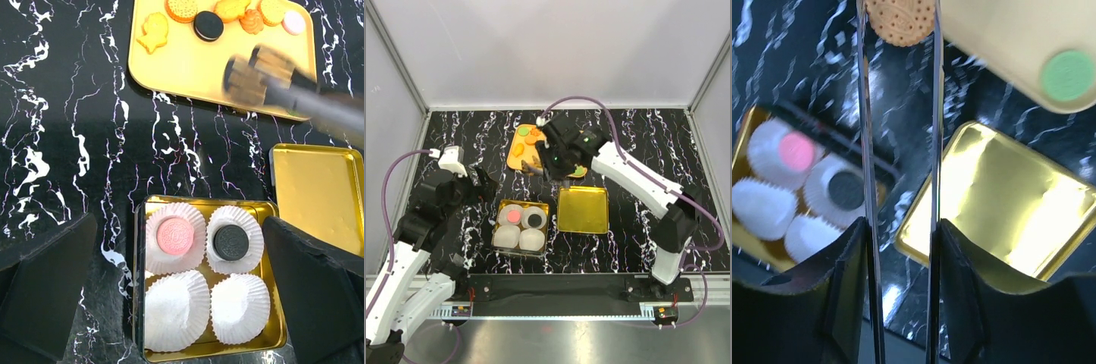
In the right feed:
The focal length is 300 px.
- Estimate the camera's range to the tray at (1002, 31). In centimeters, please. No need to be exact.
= 28
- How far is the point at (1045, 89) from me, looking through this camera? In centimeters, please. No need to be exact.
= 28
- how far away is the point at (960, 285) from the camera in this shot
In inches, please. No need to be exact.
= 3
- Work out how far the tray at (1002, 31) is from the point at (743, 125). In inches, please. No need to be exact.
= 11
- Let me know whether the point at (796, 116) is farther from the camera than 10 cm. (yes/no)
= Yes
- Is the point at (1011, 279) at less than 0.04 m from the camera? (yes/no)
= No
